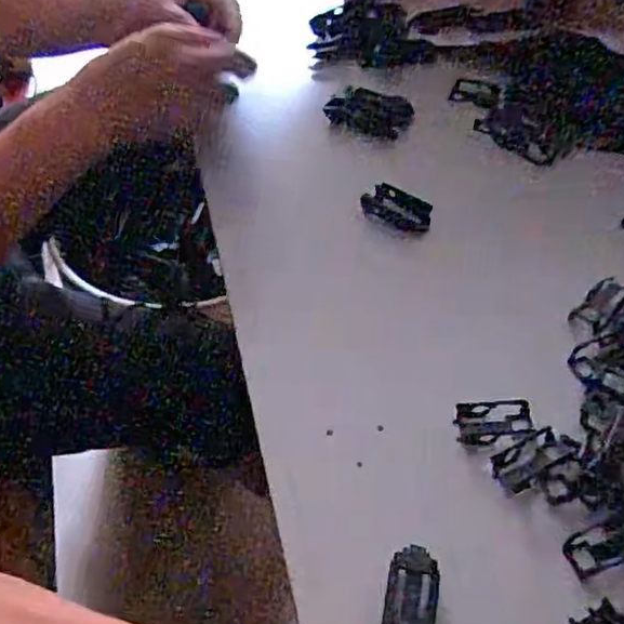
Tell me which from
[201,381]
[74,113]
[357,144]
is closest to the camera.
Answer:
[74,113]

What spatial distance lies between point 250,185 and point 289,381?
0.754 ft

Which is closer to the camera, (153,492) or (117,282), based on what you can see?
(117,282)

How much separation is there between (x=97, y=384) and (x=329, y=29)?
0.383 metres

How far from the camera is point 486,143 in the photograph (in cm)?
54.3

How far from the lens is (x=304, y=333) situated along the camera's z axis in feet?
2.321

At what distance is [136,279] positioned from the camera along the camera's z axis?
1.835ft

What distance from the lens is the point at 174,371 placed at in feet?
1.990

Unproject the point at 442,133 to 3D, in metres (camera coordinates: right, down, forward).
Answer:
(0.102, -0.141, 0.546)

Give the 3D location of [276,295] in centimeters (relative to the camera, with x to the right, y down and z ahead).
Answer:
(-3.6, -1.7, 68.7)

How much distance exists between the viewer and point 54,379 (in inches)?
23.02

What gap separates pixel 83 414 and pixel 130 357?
0.231 feet

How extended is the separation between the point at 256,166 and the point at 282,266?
0.119 meters

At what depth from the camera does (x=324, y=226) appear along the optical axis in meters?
0.624

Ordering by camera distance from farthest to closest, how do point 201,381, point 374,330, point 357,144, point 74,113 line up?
point 374,330 > point 201,381 > point 357,144 > point 74,113

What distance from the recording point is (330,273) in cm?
66.3

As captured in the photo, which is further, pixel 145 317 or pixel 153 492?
pixel 153 492

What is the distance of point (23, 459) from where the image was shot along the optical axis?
0.608m

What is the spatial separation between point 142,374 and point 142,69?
0.861 ft

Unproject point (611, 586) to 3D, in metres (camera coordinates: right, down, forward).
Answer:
(0.131, 0.120, 0.321)

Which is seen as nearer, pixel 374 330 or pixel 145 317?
pixel 145 317

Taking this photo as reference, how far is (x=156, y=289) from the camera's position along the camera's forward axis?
57.0 centimetres

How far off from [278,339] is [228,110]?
10.28 inches
